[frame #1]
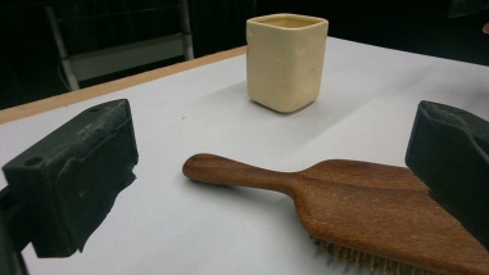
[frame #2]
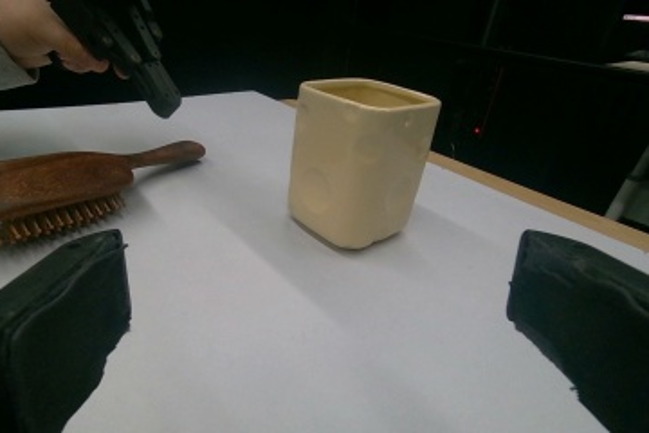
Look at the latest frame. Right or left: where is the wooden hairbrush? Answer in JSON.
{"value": "left"}
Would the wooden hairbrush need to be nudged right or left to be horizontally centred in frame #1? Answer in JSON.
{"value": "left"}
